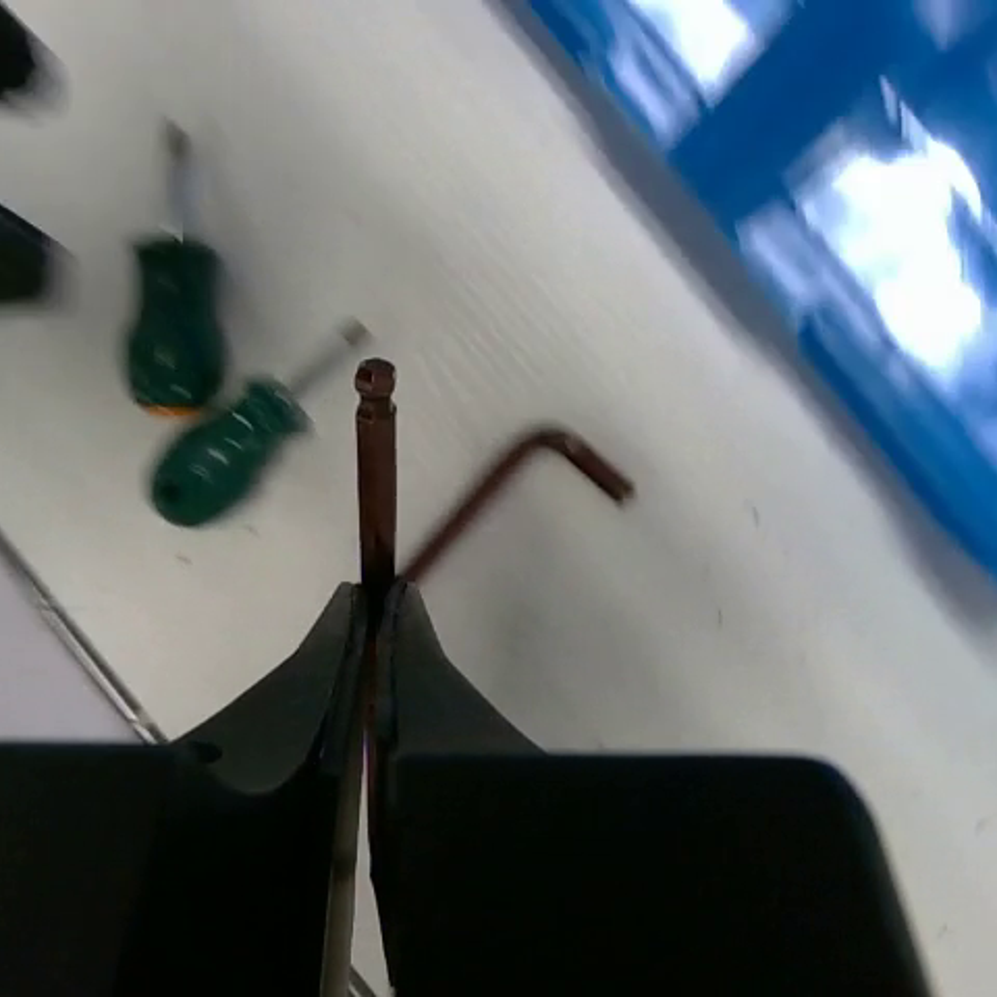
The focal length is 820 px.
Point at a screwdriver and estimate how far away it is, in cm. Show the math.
Position in the image: (210, 468)
Edges: (163, 516), (357, 322)
Apparent span = √((357 - 163)² + (516 - 322)²) = 274 px
Physical span ≈ 9.5 cm
Distance from the camera = focal length · physical span / apparent span = 820 · 9.5 / 274 = 28.4 cm
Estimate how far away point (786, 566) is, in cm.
25.3
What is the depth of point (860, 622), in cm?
25.0
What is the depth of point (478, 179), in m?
0.254
